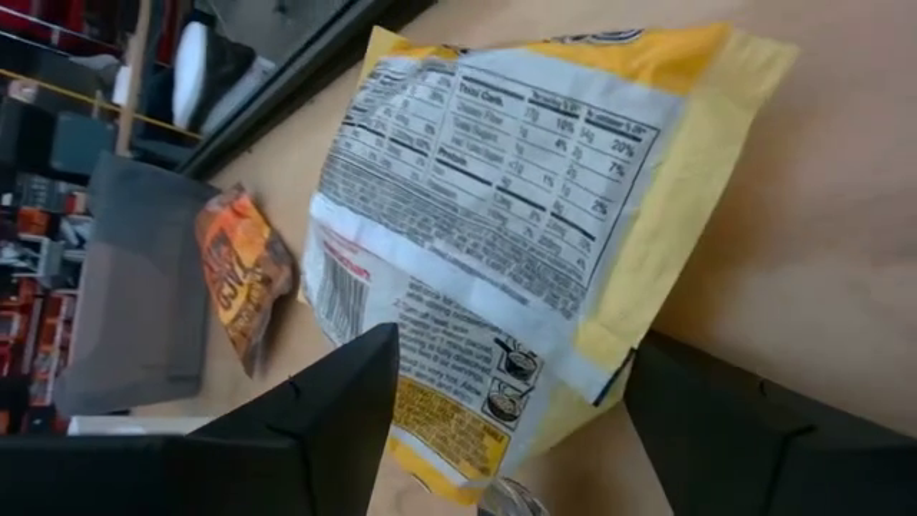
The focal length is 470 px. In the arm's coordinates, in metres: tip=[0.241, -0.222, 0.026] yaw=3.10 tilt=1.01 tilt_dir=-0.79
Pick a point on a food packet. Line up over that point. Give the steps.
Food packet: at (500, 245)
Going straight down, the gripper lands at: (505, 339)
Offset right in the image ≈ 0.008 m
Offset up in the image ≈ 0.020 m
Image right, in the arm's axes = (cos(yaw), sin(yaw)) = (cos(3.10), sin(3.10)) = (-0.999, 0.042)
Image up, in the arm's axes = (-sin(yaw), cos(yaw)) = (-0.042, -0.999)
Move = offset right * image right + offset up * image up = 0.008 * (-0.999, 0.042) + 0.020 * (-0.042, -0.999) = (-0.009, -0.020) m
Goal = tip + move = (0.241, -0.222) + (-0.009, -0.020) = (0.232, -0.242) m
Distance to move = sqrt((-0.009)^2 + (-0.020)^2) = 0.022 m
Lined up to begin with (within 0.02 m)? 0.022 >= 0.02, so no
